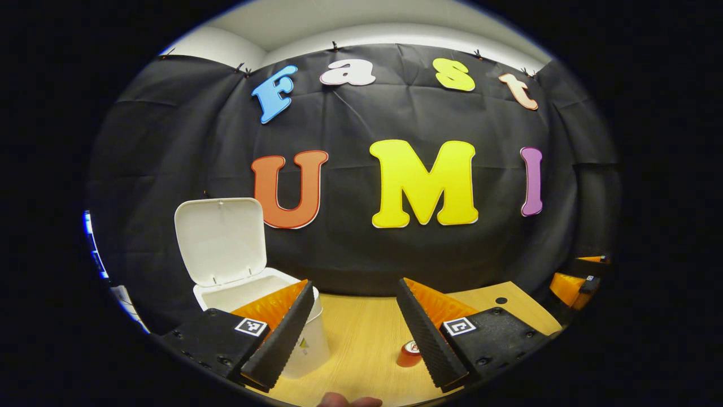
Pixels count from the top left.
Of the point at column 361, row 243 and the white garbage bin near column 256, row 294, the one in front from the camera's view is the white garbage bin near column 256, row 294.
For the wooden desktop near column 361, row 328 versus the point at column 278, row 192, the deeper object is the point at column 278, row 192.
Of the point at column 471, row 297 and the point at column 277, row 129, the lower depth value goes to the point at column 471, row 297.
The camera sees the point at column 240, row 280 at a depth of 11 in.
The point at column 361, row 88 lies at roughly 21 in from the camera.
